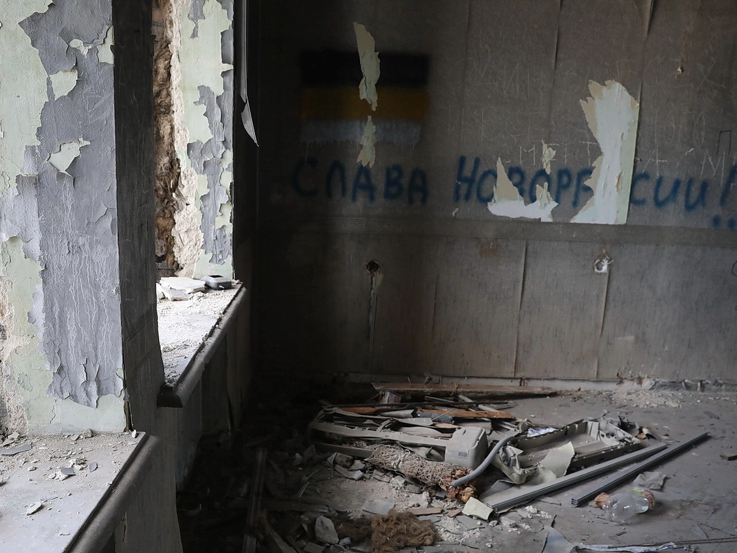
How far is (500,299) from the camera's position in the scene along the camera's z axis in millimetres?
4830

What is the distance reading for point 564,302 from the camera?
4862 mm

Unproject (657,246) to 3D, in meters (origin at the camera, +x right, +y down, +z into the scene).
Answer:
(2.21, -0.23, 4.80)

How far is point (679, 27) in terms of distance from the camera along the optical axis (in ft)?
14.8

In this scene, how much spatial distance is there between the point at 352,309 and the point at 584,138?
214 cm

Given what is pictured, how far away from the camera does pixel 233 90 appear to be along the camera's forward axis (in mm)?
3520

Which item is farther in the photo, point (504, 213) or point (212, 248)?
point (504, 213)

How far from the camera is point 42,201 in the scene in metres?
1.51

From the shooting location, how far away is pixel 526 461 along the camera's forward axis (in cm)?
367

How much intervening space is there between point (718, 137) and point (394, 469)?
3.45 meters

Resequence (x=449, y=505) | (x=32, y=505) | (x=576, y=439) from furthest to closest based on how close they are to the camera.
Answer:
(x=576, y=439) > (x=449, y=505) > (x=32, y=505)

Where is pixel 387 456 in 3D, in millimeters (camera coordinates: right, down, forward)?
(106, 1026, 3589)

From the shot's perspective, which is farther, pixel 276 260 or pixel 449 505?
pixel 276 260

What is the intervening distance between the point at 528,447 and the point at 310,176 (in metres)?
2.38

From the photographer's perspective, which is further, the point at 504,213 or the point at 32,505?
the point at 504,213

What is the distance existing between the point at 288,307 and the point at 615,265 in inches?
99.3

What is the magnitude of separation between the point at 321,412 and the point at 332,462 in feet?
1.59

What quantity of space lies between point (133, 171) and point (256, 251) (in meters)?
2.99

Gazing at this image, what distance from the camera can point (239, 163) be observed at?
3854 millimetres

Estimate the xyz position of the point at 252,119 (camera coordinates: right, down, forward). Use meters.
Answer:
(-0.75, -1.01, 4.08)

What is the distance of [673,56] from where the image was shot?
179 inches

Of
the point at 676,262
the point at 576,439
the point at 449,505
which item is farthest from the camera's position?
the point at 676,262

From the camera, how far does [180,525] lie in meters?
2.89
